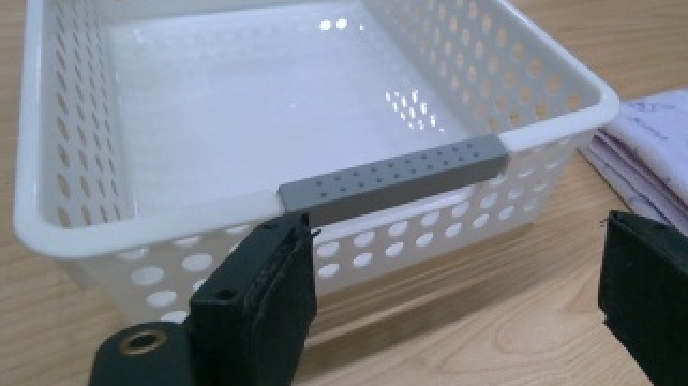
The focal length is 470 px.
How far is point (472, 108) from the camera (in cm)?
28.2
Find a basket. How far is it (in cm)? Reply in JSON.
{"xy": [253, 88], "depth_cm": 30.0}
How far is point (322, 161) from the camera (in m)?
0.264
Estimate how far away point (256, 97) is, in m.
0.295
